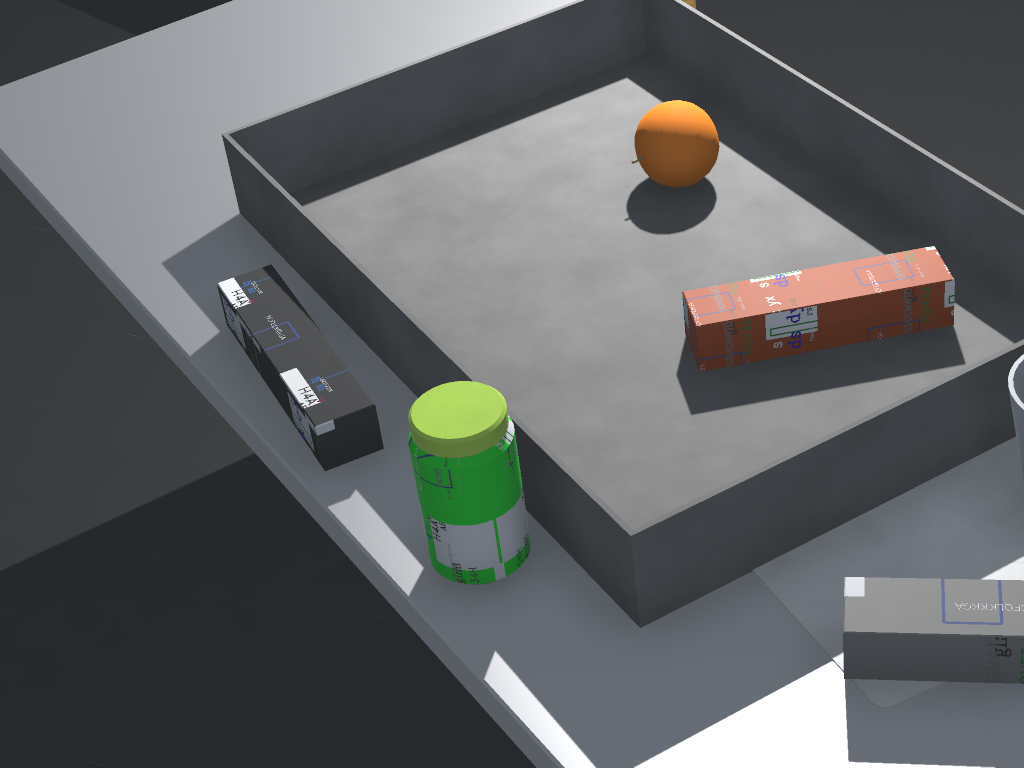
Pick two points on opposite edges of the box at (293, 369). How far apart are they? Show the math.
Real size ≈ 5.3 cm
Edge pixels: (269, 386), (330, 345)
Size in pixels = √((330 - 269)² + (386 - 345)²) = 73 px
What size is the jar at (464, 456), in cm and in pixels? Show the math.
Real size ≈ 12.9 cm
Edge pixels: (452, 382), (485, 583)
Size in pixels = √((485 - 452)² + (583 - 382)²) = 204 px
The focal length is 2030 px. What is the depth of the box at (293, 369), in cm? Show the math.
Depth = focal length · real size / size in pixels = 2030 · 5.3 / 73 = 147.4 cm
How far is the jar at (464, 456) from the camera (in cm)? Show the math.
Depth = focal length · real size / size in pixels = 2030 · 12.9 / 204 = 128.4 cm
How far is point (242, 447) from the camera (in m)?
2.423
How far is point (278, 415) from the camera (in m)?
1.441
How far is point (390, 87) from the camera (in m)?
1.674
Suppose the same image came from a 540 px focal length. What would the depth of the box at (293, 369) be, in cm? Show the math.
Depth = focal length · real size / size in pixels = 540 · 5.3 / 73 = 39.2 cm
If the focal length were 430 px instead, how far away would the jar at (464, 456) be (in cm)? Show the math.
Depth = focal length · real size / size in pixels = 430 · 12.9 / 204 = 27.2 cm
